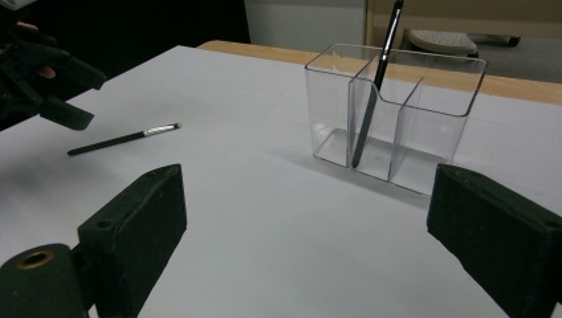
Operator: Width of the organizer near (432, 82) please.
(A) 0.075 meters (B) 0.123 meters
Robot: B
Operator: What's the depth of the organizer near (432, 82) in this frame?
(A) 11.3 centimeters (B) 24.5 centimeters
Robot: B
